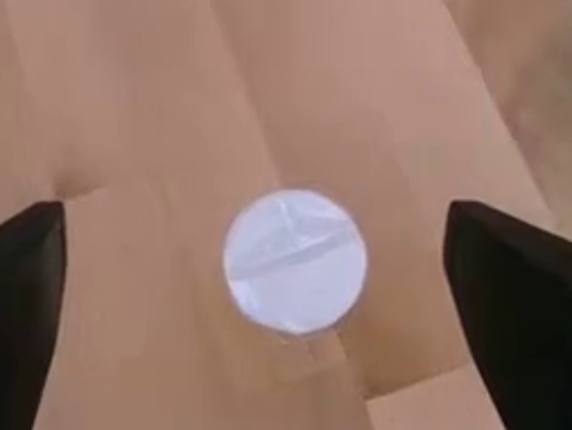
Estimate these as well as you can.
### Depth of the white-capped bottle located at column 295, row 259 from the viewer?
9.2 inches.

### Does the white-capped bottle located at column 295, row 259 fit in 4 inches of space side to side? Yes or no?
Yes.

